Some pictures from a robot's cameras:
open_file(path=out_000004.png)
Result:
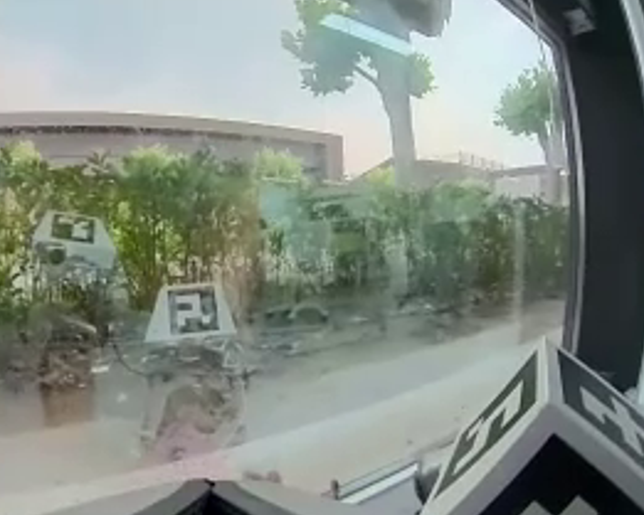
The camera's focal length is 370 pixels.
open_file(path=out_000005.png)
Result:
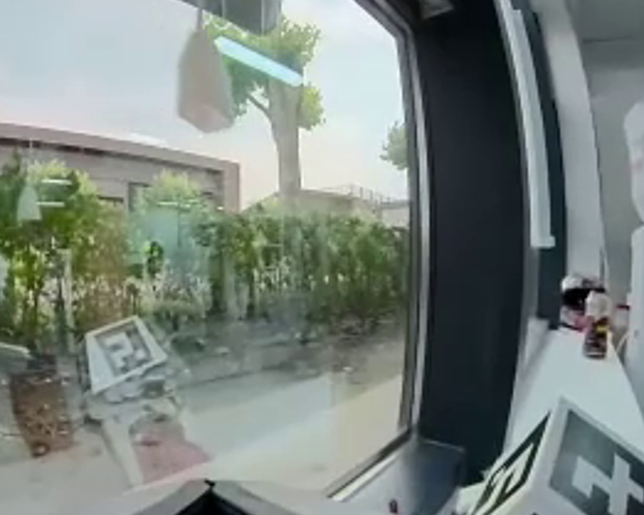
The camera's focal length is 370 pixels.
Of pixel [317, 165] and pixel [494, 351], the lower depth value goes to pixel [317, 165].
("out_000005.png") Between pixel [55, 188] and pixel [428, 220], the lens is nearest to pixel [55, 188].
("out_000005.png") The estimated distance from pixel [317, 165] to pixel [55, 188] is 0.257 m.
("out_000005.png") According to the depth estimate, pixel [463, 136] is 0.490 m from the camera.
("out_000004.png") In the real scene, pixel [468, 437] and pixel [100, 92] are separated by 0.417 m, point to point.
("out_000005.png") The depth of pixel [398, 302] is 0.507 m.
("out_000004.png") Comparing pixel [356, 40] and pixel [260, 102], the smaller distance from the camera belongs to pixel [260, 102].
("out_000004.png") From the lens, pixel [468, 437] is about 0.138 m away.
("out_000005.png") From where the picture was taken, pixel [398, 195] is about 0.503 m away.
